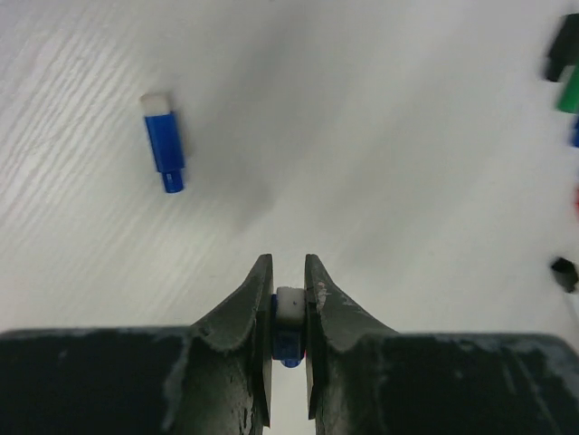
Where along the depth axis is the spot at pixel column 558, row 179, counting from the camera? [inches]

around 9.4 inches

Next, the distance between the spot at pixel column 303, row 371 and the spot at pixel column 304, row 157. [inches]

around 5.6 inches

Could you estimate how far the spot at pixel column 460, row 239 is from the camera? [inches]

around 9.0 inches

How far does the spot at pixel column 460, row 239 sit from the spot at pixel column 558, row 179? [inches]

around 3.3 inches

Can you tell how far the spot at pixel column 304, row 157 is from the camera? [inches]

around 6.9 inches

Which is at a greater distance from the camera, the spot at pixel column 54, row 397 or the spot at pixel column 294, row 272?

the spot at pixel column 294, row 272

